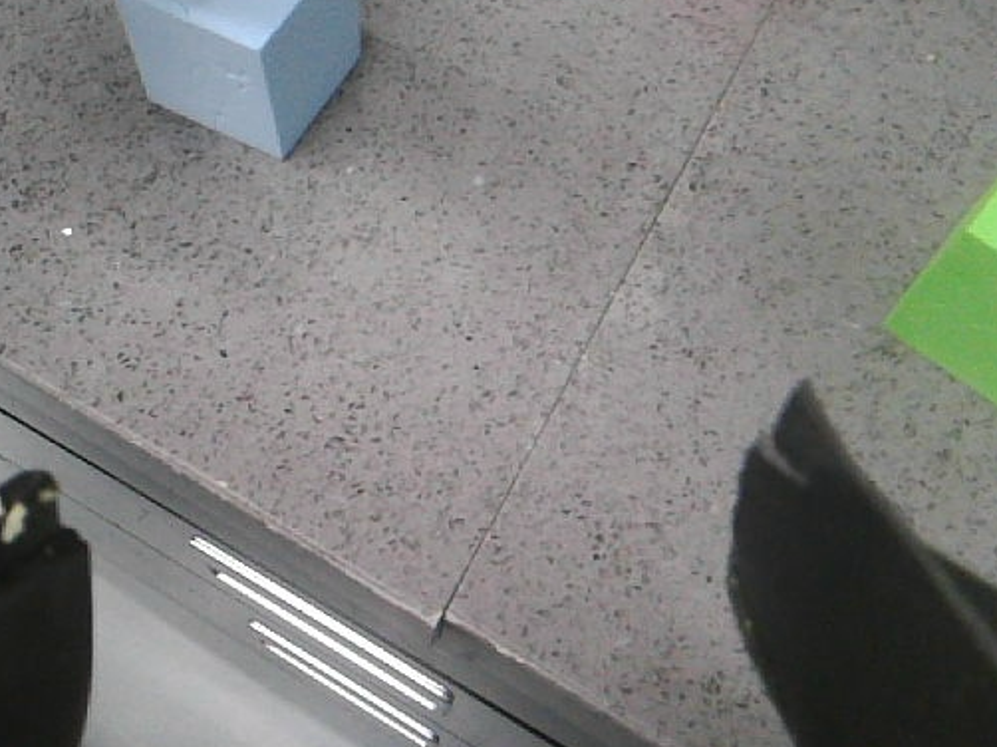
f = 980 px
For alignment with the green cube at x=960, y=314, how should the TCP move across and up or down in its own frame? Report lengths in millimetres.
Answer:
167 mm to the right / 46 mm down
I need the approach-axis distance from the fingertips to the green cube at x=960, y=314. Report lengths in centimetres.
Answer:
About 17.4 cm
